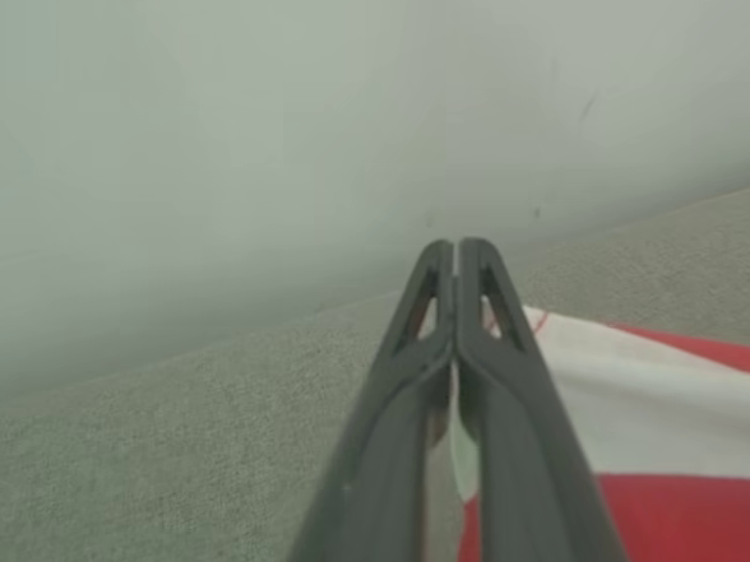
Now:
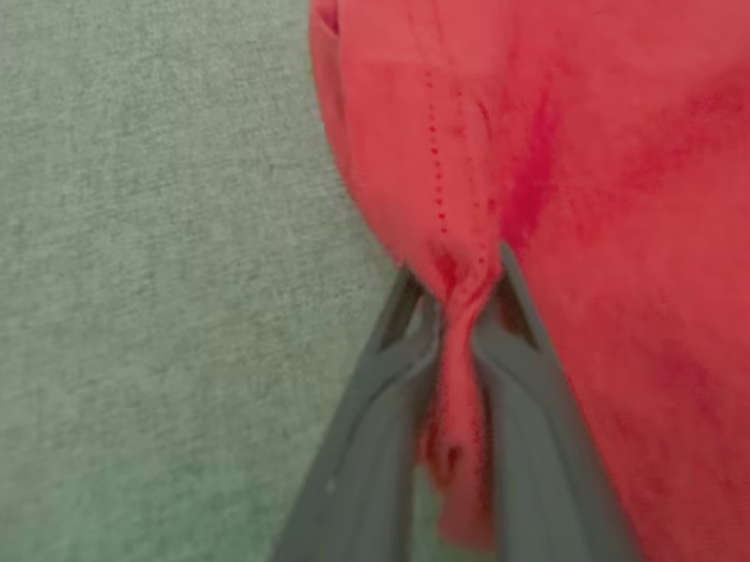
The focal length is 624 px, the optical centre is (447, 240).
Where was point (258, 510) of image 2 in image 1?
out of view
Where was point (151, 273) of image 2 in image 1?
out of view
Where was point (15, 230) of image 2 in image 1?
out of view
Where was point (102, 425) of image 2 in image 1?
out of view
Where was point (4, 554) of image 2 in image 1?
out of view
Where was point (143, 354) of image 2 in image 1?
out of view
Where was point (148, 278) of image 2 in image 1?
out of view
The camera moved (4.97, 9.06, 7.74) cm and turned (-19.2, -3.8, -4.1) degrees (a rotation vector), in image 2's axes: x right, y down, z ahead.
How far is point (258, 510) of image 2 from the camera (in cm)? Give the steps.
Match in image 1: out of view, so can't triangulate
Depth by eye ≈ 9.0 cm
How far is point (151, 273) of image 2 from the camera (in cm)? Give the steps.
Match in image 1: out of view, so can't triangulate
Depth by eye ≈ 10.6 cm
